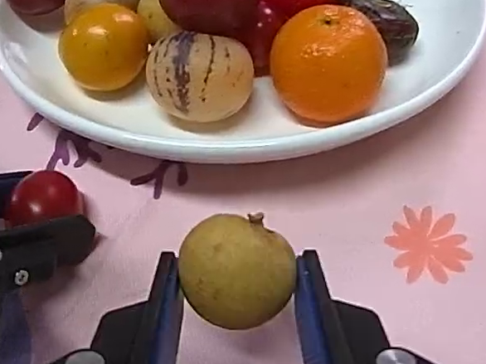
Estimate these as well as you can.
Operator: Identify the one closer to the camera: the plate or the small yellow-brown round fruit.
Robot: the small yellow-brown round fruit
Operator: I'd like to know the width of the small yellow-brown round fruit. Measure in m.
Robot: 0.026 meters
